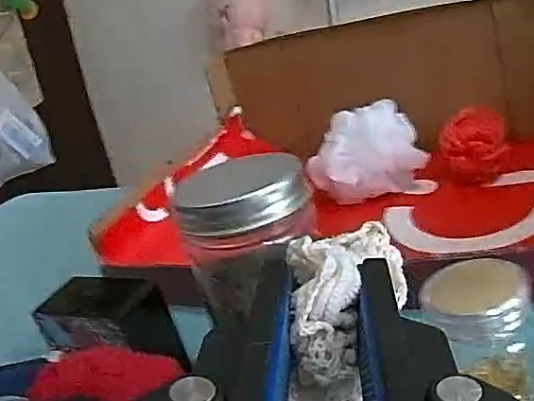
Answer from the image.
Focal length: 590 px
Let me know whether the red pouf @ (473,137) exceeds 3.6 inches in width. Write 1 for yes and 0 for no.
0
